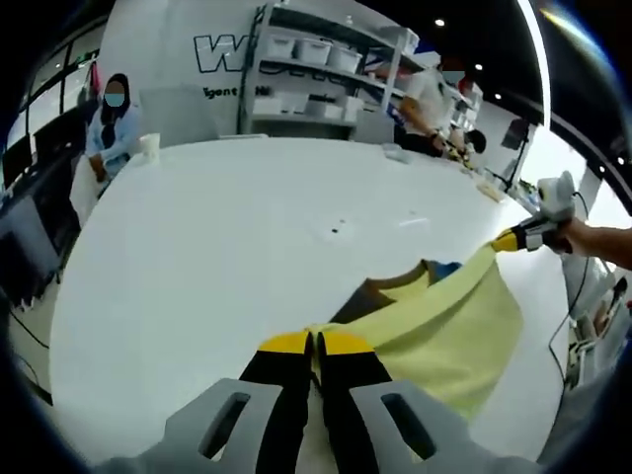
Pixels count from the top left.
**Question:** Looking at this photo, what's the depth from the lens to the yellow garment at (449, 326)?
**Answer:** 7.3 in

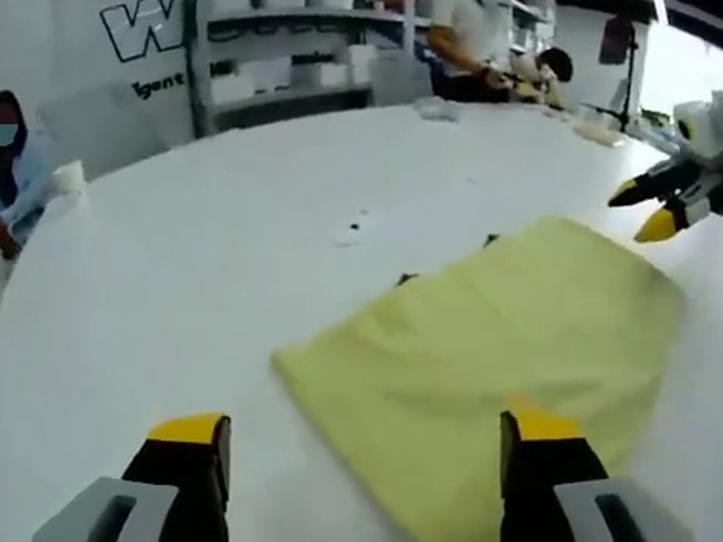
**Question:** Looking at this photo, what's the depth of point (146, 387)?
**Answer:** 7.2 in

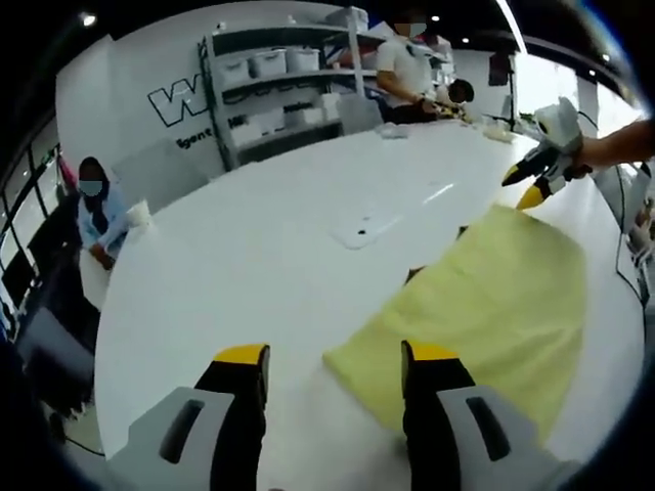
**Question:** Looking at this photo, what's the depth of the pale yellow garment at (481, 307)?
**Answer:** 6.8 in

